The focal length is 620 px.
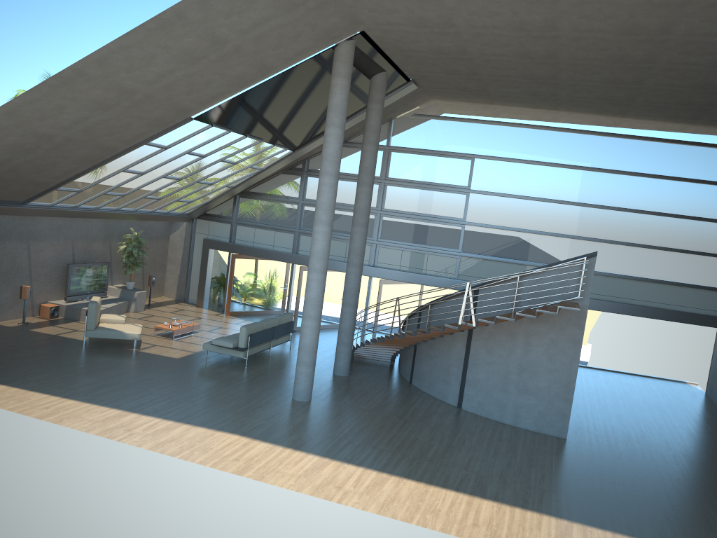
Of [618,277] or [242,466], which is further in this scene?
[618,277]

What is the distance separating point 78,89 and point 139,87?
102 centimetres

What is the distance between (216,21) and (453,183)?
9.46 meters

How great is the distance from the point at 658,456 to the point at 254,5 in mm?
10589

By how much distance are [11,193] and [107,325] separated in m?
3.53

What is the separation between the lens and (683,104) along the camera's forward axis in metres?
14.0

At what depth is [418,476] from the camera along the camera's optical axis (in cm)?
934

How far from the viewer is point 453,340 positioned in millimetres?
13198

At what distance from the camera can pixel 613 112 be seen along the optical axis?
15819 mm

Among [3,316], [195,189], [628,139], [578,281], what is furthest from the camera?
[195,189]

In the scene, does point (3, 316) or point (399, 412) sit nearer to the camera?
point (399, 412)

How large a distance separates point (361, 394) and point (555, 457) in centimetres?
413

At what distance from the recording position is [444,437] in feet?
36.6

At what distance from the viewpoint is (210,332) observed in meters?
17.1

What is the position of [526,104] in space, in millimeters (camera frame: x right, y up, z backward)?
(4393, 4302, -16268)

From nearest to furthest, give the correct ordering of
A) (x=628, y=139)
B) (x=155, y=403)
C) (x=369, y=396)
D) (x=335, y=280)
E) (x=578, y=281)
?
(x=155, y=403)
(x=578, y=281)
(x=369, y=396)
(x=628, y=139)
(x=335, y=280)

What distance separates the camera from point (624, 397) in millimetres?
15749

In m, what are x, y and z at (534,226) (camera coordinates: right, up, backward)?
(4.83, 1.16, -17.02)

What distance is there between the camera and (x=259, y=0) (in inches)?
361

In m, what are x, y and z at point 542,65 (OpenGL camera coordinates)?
(3.63, 4.02, -12.28)

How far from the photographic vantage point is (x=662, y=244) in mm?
16575

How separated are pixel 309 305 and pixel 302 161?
7.86 metres

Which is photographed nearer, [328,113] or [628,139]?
[328,113]
